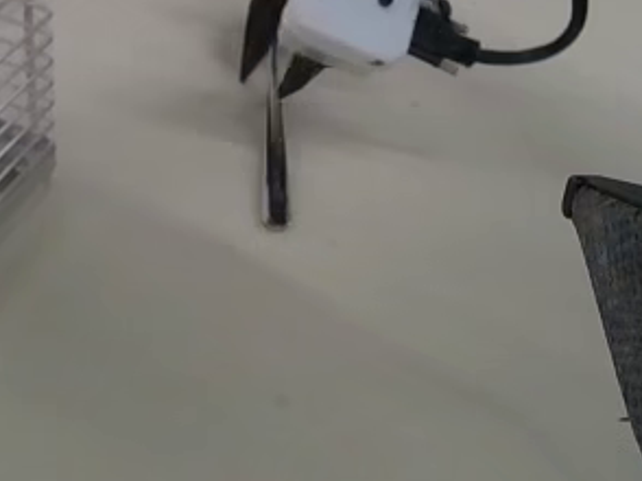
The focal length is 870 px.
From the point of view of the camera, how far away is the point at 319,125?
1.358 feet

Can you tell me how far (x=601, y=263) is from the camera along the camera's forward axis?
103 mm

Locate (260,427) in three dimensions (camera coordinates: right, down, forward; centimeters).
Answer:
(-2.1, 6.1, 29.3)

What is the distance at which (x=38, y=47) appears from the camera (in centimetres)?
30.2

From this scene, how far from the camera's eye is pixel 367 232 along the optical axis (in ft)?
1.213

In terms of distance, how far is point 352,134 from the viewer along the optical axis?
41.4cm

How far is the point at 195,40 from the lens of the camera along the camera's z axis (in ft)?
1.463

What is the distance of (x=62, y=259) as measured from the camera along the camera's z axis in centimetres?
32.6

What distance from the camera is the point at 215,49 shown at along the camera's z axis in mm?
442

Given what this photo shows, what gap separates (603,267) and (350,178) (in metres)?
0.291

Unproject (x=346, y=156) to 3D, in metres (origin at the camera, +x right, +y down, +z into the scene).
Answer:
(0.011, -0.039, 0.402)

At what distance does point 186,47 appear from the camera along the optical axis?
43.9cm

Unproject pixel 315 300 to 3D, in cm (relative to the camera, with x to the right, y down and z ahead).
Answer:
(-0.3, 2.2, 33.8)
